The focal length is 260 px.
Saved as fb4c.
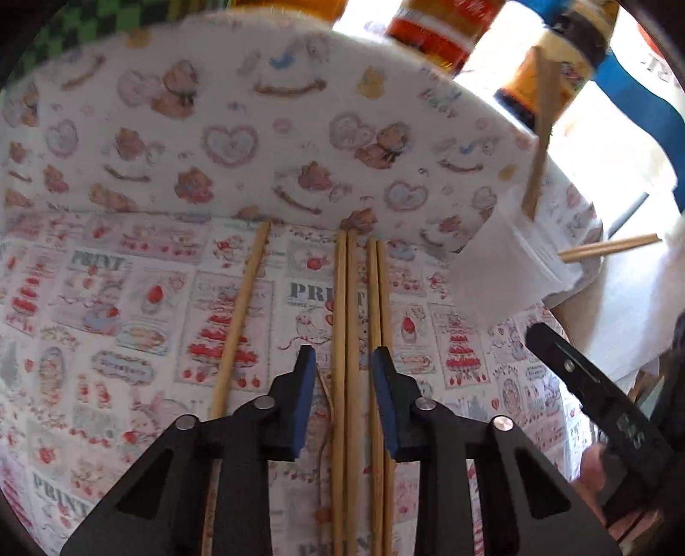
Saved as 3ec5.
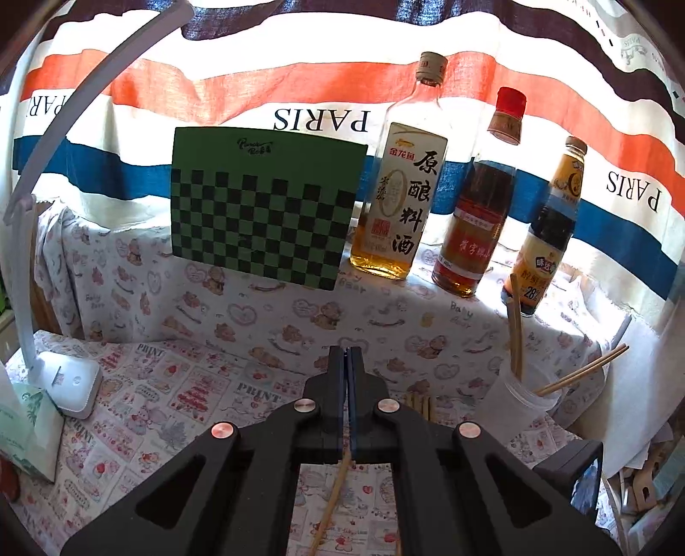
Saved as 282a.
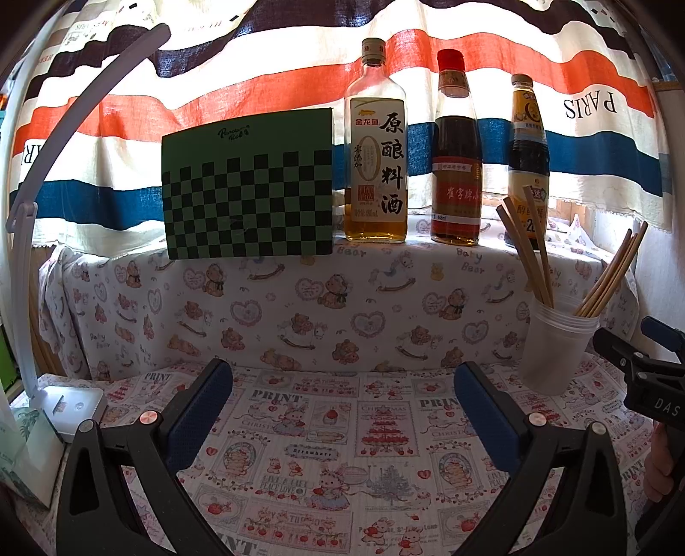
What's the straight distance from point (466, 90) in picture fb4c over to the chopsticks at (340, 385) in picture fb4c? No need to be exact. 8 inches
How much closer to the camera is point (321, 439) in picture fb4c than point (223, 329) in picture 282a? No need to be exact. 6 inches
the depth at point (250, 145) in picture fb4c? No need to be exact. 5 inches
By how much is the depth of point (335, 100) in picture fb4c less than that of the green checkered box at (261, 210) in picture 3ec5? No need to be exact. 3 inches
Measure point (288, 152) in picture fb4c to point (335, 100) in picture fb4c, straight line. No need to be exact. 2 inches
